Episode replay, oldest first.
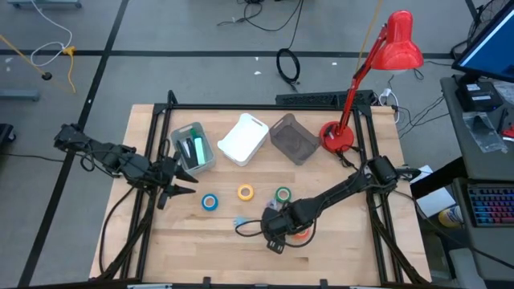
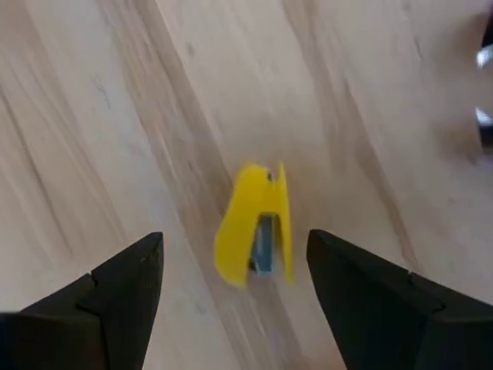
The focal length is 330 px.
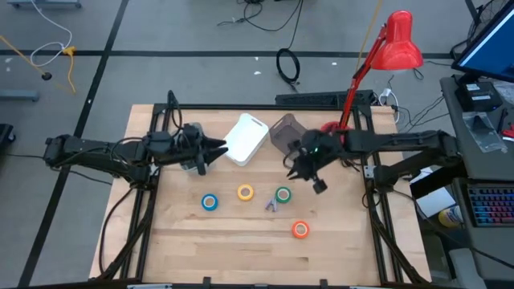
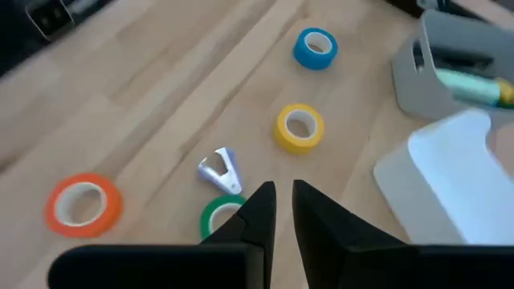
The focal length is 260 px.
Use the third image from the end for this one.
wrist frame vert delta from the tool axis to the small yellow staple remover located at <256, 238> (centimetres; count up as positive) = +0.5
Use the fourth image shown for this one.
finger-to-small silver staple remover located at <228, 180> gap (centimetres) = 19.0
